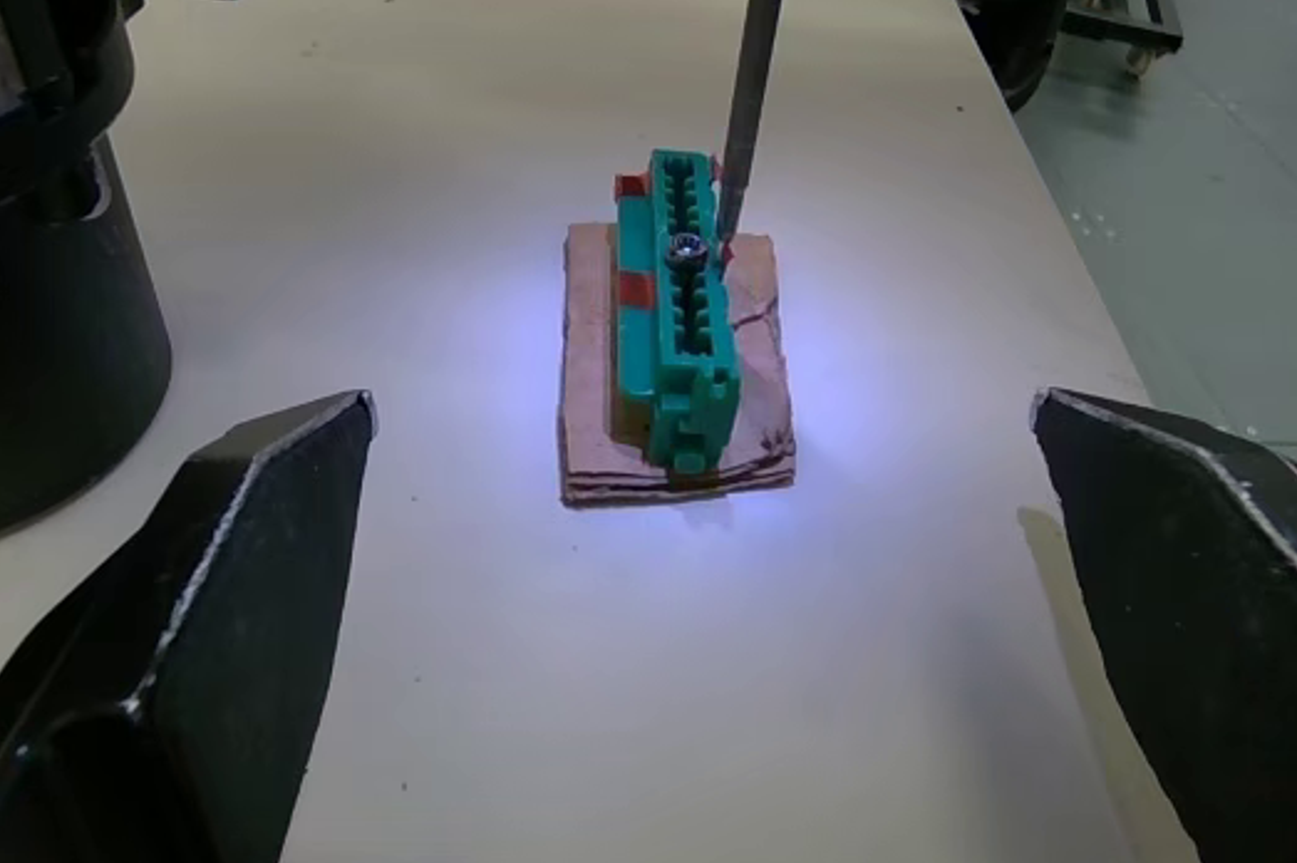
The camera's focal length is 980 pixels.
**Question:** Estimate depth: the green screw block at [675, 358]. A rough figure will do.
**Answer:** 4 inches

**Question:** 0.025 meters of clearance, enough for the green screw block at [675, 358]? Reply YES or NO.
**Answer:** YES

